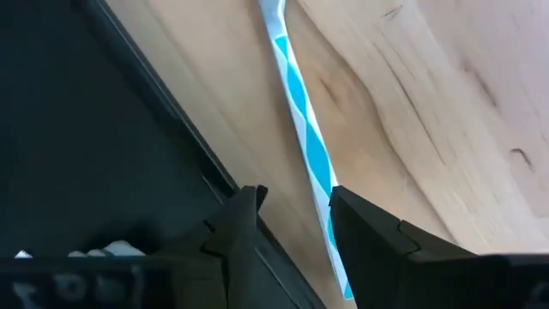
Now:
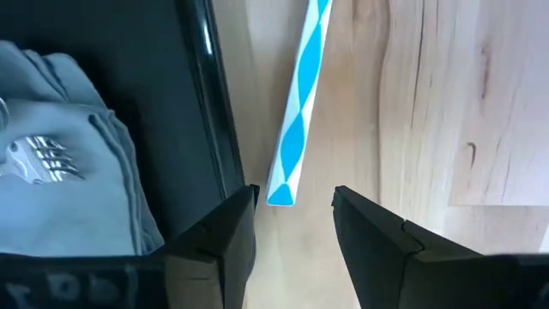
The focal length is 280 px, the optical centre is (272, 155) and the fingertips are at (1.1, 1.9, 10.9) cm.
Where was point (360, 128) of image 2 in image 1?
[396, 185]
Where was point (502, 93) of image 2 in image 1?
[512, 94]
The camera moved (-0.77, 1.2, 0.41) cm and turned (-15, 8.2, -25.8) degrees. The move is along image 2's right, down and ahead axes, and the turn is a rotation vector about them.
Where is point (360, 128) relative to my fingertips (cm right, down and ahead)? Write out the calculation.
Match in image 1: (396, 185)
Lens distortion: small
Corrected for the turn = (396, 185) rotated by (15, -8.2, 25.8) degrees = (342, 153)
Shift in y = 153 - 128 = 25 px
Pixels from centre = 153 - 155 = -2 px
Depth = (focal length × move down - pixels from centre × move ahead) / shift = (280 × 1.2 - (-2) × 0.41) / 25 = (336 - (-0.82)) / 25 = 336.82 / 25 = 13.5 cm
Right of the camera = (x - centre x) × depth / focal length = (360 - 272) × 13.5 / 280 = 4.2 cm
Down from the camera = (y - centre y) × depth / focal length = (128 - 155) × 13.5 / 280 = -1.3 cm
From the fingertips = (right, down, depth) - fingertips = (4.2, -1.3, 13.5) - (1.1, 1.9, 10.9) = (3.1, -3.2, 2.6) cm
Between the fingers? no
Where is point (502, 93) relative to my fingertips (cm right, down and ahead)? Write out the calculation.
Match in image 1: (512, 94)
Lens distortion: small
Corrected for the turn = (512, 94) rotated by (15, -8.2, 25.8) degrees = (476, 124)
Shift in y = 124 - 93 = 31 px
Pixels from centre = 124 - 155 = -31 px
Depth = (focal length × move down - pixels from centre × move ahead) / shift = (280 × 1.2 - (-31) × 0.41) / 31 = (336 - (-12.71)) / 31 = 348.71 / 31 = 11.2 cm
Right of the camera = (x - centre x) × depth / focal length = (502 - 272) × 11.2 / 280 = 9.2 cm
Down from the camera = (y - centre y) × depth / focal length = (93 - 155) × 11.2 / 280 = -2.5 cm
From the fingertips = (right, down, depth) - fingertips = (9.2, -2.5, 11.2) - (1.1, 1.9, 10.9) = (8.1, -4.4, 0.3) cm
Between the fingers? no
